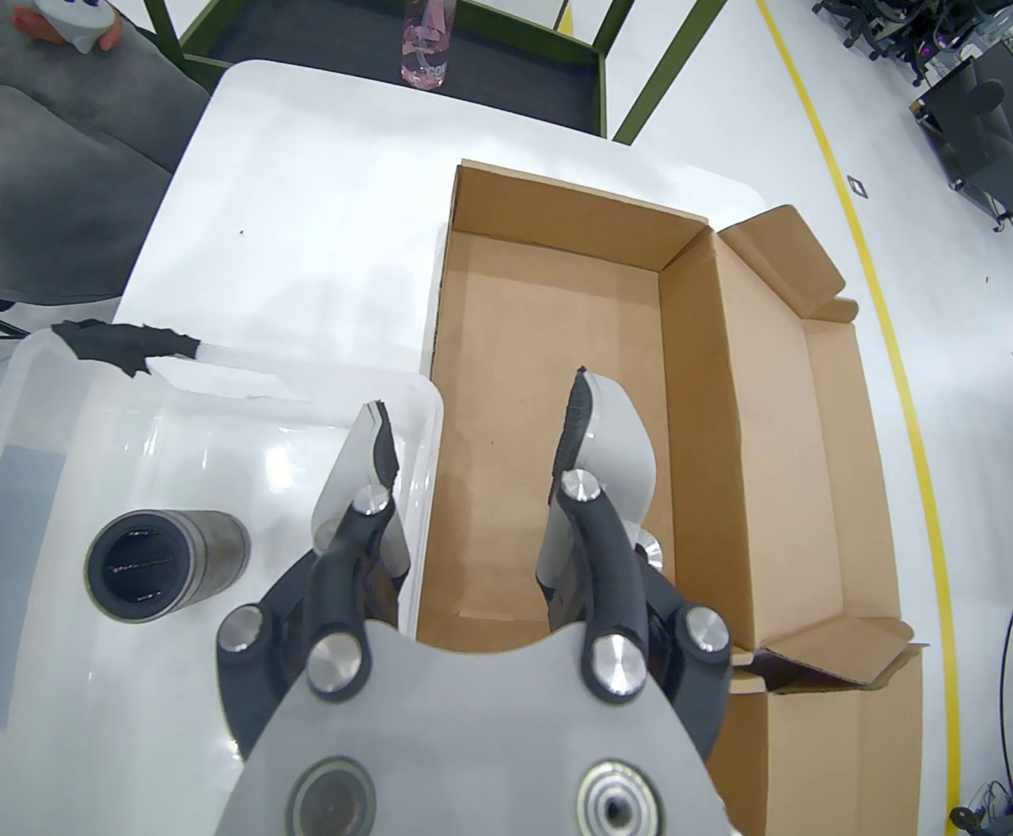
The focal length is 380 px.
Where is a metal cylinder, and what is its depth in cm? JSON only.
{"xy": [149, 564], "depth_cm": 19.1}
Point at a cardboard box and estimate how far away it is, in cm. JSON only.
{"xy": [726, 335], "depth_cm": 27.9}
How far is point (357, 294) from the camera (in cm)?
30.1
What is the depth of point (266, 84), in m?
0.337
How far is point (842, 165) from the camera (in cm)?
172.0
